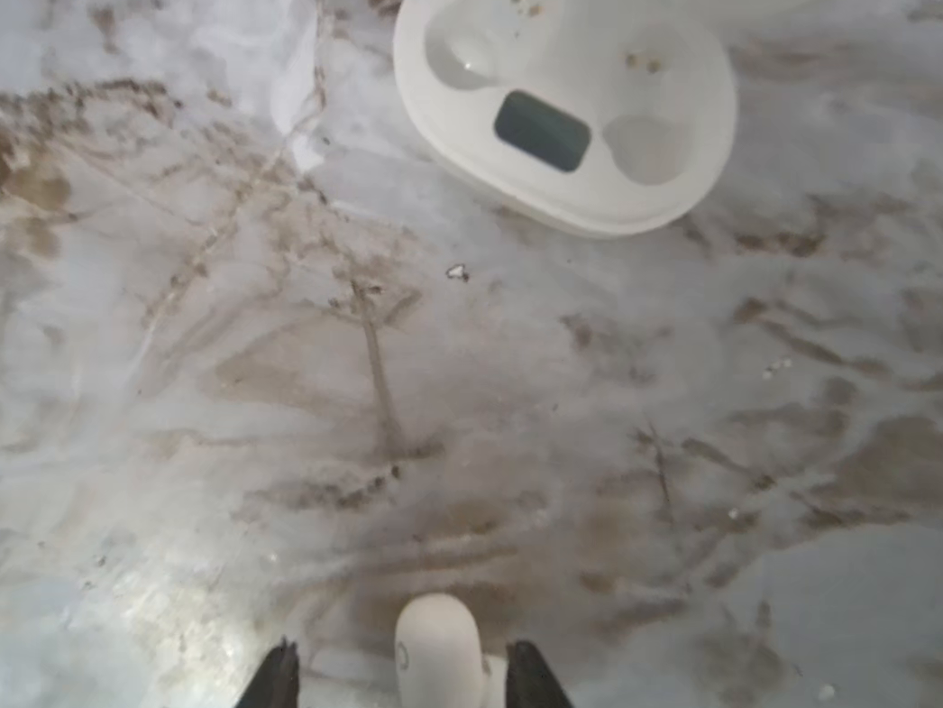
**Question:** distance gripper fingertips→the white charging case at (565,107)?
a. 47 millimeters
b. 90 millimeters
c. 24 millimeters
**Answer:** b.

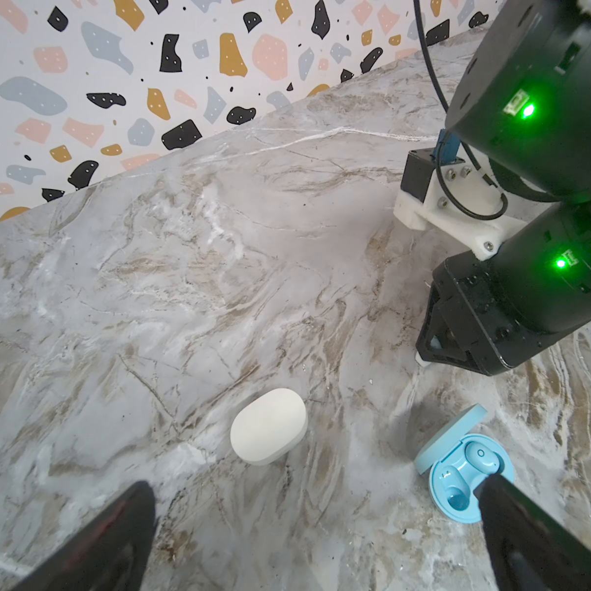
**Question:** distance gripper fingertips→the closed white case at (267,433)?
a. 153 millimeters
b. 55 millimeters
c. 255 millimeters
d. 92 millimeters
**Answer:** a.

